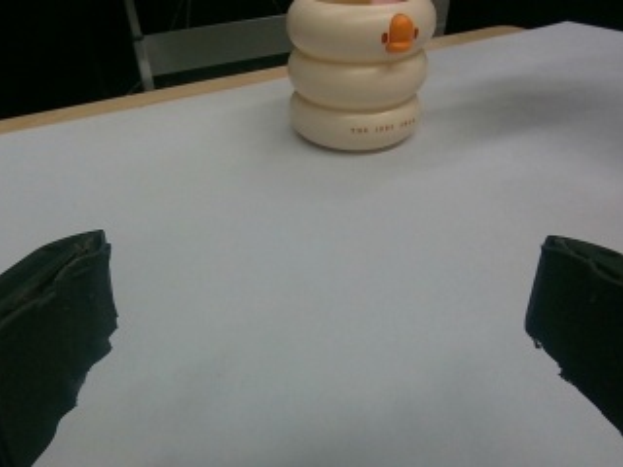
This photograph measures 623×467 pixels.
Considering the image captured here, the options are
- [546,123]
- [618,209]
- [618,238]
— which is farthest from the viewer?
[546,123]

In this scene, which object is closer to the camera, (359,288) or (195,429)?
(195,429)

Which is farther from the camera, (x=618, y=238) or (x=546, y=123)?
(x=546, y=123)

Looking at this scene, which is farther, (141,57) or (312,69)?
(141,57)

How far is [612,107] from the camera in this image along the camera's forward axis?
382 mm

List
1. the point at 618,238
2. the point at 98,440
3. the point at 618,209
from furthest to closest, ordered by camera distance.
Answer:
the point at 618,209 > the point at 618,238 > the point at 98,440

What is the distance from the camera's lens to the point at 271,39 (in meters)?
1.816

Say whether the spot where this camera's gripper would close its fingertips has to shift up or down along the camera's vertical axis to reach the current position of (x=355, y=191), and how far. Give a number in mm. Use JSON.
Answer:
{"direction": "up", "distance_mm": 35}

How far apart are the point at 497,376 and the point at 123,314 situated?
167 mm

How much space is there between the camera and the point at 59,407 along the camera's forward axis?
6.7cm

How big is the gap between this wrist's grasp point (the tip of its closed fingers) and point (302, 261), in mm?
113

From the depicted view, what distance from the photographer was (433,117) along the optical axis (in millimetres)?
369

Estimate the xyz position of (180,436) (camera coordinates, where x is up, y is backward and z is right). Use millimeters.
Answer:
(-75, -152, -49)

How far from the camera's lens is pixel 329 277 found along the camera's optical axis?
0.217m

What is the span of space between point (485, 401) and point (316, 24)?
0.234m

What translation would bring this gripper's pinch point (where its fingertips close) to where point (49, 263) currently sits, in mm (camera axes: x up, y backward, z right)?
(2, 45, -46)

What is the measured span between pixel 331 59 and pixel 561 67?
31.9 centimetres

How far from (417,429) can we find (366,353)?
0.036 metres

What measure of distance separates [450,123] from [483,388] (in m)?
0.247

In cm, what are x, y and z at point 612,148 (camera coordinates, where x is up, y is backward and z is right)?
(6.2, -32.6, 22.1)

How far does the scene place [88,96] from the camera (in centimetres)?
154.0

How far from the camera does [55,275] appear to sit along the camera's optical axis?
0.068 metres

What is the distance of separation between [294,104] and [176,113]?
0.418ft

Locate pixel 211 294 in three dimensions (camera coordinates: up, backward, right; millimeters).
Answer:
(-30, -207, -50)

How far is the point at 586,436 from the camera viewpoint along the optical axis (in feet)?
0.514

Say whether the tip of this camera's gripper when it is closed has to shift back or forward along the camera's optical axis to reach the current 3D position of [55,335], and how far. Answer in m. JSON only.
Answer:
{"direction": "back", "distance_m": 0.048}

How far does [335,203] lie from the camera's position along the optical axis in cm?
26.9
